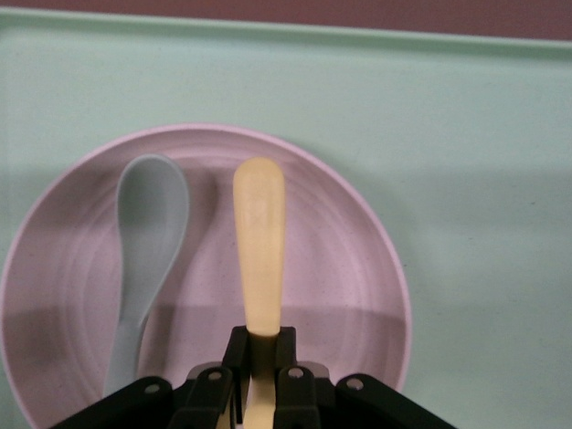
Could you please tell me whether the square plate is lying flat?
The plate is actually round.

The plate located at (344, 269) is less than 20 inches from camera, true?
Yes

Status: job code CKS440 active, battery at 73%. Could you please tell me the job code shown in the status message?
The job code is CKS440.

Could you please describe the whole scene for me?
A pinkish plate rests on a pale green surface with a raised edge, and a grey-green spoon lies on the plate. A black gripper at the bottom is around a pale yellow, rounded handle-like object. A strip of reddish-brown shows along the top.

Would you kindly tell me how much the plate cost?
Sorry, I can't tell its price.

Check which of the point located at (259, 239) and the grey-green spoon located at (145, 243) is farther from the camera.
The grey-green spoon

